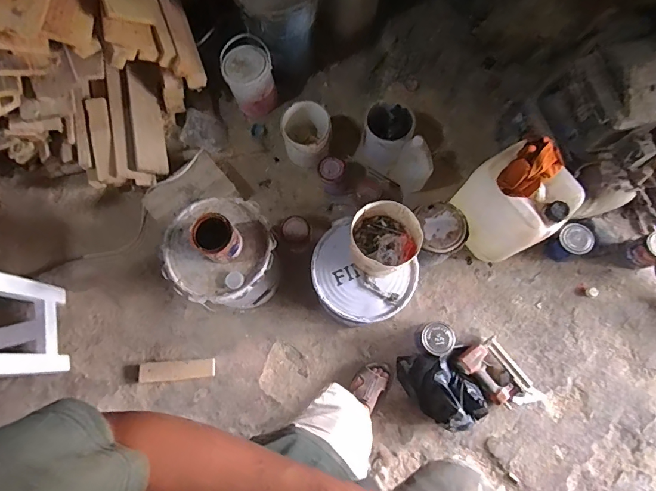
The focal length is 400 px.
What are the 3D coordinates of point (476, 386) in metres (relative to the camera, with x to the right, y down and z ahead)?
(0.512, 0.488, 1.370)

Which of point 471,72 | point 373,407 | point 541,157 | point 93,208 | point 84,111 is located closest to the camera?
point 541,157

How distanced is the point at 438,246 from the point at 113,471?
1169 mm

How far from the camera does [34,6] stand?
1.122 meters

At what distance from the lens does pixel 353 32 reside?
1.639 m

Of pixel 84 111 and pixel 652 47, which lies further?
pixel 84 111

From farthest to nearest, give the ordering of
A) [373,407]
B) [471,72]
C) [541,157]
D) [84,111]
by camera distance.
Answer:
[471,72] → [84,111] → [373,407] → [541,157]

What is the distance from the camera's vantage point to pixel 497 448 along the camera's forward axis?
1.343 metres

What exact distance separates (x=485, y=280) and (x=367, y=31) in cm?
116.8

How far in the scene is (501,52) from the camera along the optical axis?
1812 millimetres

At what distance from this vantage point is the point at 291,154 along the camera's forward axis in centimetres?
155.3

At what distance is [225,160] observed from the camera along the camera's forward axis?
1.628 m

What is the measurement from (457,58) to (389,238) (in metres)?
1.200

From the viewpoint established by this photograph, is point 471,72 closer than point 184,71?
No

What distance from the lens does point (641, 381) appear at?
140.0 centimetres

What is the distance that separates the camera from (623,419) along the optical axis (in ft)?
4.505

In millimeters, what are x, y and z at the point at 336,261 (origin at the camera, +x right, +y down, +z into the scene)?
(23, 45, 1123)

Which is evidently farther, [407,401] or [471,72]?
[471,72]

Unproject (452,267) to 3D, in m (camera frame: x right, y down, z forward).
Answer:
(0.476, 0.083, 1.511)

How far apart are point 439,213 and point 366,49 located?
915 mm

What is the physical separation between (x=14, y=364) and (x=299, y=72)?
144.6cm

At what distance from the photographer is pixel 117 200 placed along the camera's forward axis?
160.0cm

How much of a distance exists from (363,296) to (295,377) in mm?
515
